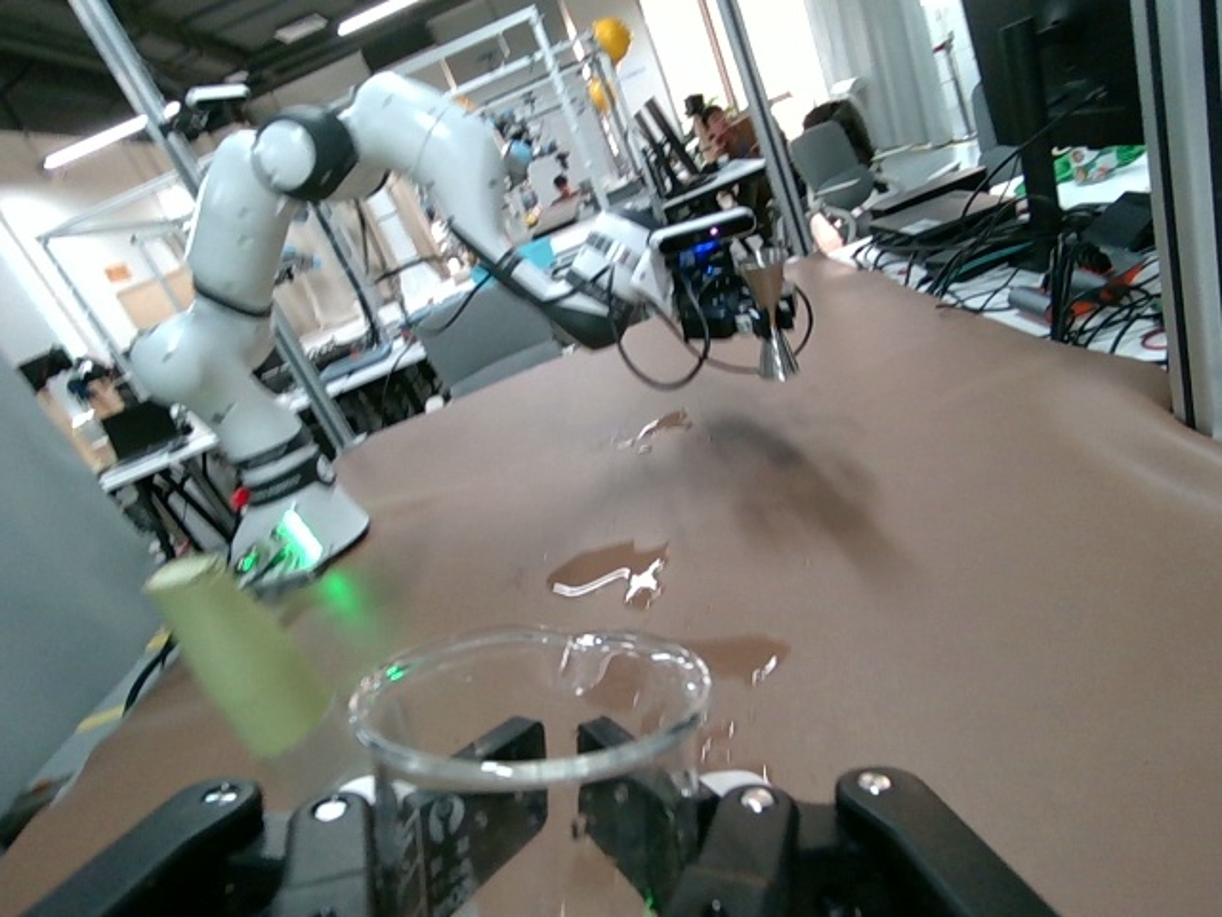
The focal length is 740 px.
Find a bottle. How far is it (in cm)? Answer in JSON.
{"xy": [241, 648], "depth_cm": 52.7}
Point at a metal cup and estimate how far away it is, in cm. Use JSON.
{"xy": [774, 337], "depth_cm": 75.5}
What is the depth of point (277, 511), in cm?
106.7
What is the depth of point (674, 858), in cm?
9.3
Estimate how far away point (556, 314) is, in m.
0.818
